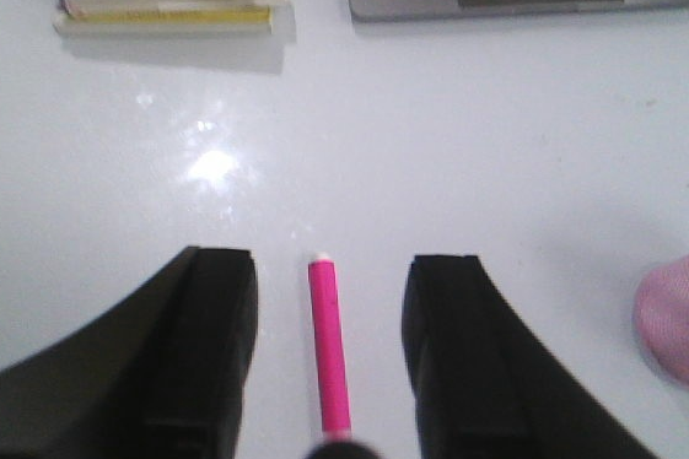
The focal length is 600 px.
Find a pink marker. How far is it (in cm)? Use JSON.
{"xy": [333, 395], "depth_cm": 32.4}
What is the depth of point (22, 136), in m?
0.40
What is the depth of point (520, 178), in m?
0.41
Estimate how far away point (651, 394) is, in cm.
34.6
